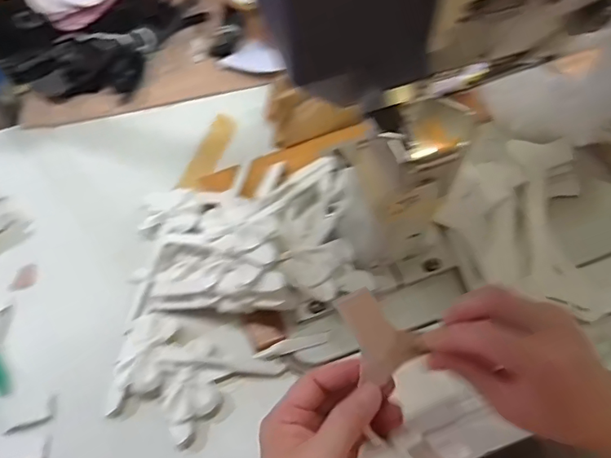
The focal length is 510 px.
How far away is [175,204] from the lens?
20.25 inches

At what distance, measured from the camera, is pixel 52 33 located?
72.5 centimetres

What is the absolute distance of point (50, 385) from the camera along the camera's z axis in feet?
1.480

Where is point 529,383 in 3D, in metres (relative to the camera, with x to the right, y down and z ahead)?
(0.122, 0.084, 0.272)

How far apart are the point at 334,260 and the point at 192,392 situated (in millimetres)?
161

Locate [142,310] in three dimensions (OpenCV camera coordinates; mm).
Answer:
(-150, 76, 474)

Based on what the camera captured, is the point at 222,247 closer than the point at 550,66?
Yes

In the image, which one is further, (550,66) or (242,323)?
(550,66)

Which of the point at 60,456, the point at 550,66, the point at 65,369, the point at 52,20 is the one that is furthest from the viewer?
the point at 52,20

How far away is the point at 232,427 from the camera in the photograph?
16.46 inches

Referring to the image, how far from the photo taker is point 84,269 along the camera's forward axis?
530 mm

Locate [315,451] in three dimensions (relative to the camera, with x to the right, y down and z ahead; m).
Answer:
(0.006, 0.122, 0.279)

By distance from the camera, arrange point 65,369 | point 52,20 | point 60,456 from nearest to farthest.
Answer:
point 60,456, point 65,369, point 52,20

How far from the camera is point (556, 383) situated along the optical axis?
269 millimetres

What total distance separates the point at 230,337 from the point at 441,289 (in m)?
0.198

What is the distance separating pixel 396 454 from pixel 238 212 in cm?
25.4

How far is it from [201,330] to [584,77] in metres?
0.490

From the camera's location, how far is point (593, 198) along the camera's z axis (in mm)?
506

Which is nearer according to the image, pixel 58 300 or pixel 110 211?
pixel 58 300

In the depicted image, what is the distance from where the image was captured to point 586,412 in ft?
0.918

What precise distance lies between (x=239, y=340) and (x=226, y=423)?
0.234ft

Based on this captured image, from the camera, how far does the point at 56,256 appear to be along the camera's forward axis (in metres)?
0.535

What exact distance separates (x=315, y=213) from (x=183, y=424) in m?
0.215
